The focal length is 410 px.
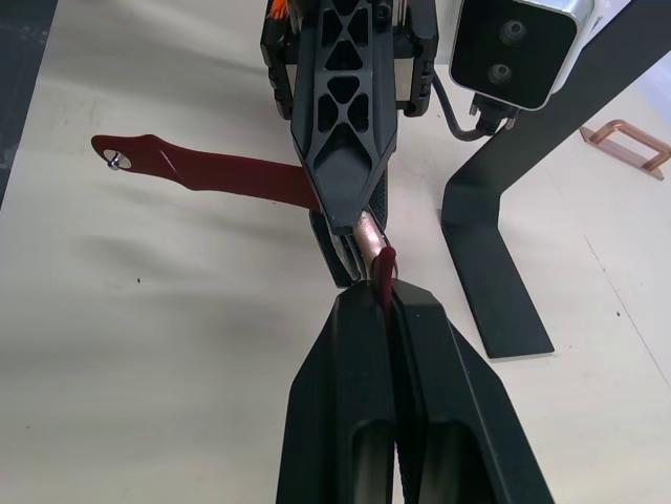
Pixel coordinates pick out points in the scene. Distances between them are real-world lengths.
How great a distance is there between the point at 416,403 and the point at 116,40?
0.898 ft

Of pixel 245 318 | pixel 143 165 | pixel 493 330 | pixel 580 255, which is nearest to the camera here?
pixel 143 165

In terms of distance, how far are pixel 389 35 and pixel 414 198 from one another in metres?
0.17

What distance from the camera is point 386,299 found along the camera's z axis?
8.2cm

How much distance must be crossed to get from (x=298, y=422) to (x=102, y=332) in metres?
0.13

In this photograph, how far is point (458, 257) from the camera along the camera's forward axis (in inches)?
10.60

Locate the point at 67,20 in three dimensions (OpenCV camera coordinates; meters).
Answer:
(-0.155, -0.132, 0.234)

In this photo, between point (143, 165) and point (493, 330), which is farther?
point (493, 330)

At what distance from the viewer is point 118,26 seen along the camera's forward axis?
0.818ft

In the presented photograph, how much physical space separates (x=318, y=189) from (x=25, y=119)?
17.0 cm

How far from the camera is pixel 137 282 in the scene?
0.17 meters

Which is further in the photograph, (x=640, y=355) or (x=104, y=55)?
(x=640, y=355)

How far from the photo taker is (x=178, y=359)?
6.43 inches

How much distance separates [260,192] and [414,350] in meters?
0.08

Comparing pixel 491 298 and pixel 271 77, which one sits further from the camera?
pixel 491 298

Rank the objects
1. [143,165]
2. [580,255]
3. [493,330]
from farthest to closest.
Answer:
[580,255] → [493,330] → [143,165]

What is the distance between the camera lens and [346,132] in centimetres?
10.8

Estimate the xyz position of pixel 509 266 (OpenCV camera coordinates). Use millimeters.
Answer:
(120, 11, 286)

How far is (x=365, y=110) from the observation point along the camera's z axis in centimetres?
11.0

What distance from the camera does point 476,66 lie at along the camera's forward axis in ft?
0.52

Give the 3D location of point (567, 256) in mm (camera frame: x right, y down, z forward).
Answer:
(186, 6, 329)

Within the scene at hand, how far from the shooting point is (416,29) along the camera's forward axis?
0.13 meters

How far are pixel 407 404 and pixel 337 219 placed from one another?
51 mm
